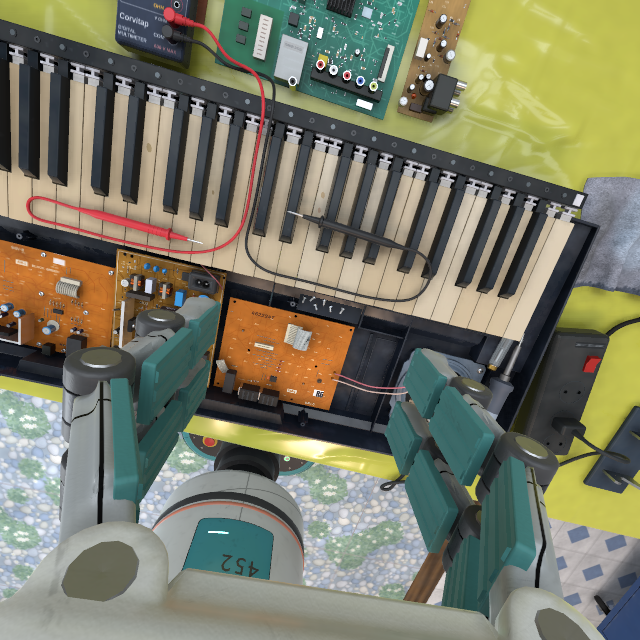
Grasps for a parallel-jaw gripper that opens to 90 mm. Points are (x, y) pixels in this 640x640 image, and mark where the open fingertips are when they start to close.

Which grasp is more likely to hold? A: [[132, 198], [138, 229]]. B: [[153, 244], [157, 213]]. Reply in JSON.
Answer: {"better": "B", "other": "blocked"}

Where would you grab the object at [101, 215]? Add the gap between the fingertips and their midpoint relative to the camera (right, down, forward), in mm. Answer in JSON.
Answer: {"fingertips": [[117, 234], [119, 203]], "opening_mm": 31, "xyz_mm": [-205, -102, 354]}

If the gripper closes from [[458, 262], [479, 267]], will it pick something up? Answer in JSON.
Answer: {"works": true}

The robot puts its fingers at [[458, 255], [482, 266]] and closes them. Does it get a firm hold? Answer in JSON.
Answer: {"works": true}

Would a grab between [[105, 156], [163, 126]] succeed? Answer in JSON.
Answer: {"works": false, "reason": "blocked"}

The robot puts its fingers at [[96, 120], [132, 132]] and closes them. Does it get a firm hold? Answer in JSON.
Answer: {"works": false, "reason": "finger_hits_object"}

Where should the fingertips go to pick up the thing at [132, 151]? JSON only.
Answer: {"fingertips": [[116, 146], [151, 156]]}

